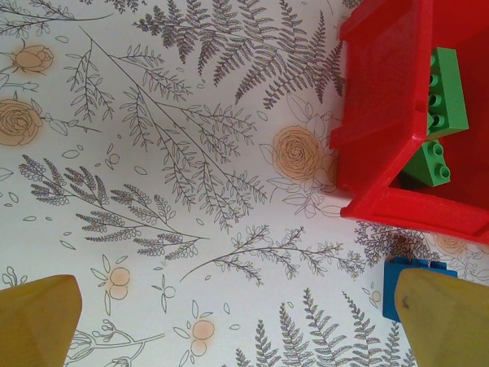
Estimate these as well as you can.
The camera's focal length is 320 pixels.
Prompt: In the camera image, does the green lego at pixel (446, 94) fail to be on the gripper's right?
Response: no

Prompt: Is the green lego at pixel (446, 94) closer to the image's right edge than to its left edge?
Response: yes

